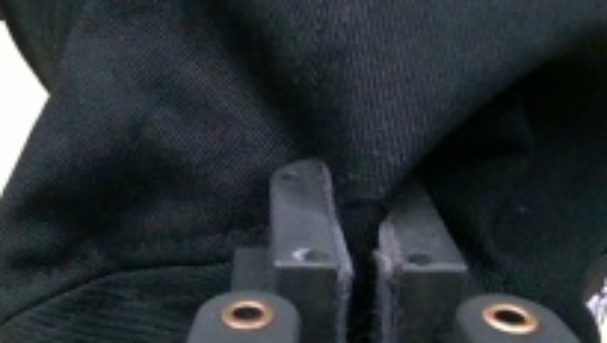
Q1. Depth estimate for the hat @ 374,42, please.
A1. Somewhere near 9.0 centimeters.

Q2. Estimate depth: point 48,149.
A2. Roughly 10.8 centimeters.

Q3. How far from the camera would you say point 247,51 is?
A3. About 10.0 centimeters.

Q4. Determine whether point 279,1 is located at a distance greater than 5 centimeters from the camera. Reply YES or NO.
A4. YES

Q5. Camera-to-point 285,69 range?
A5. 9.4 centimeters, roughly.

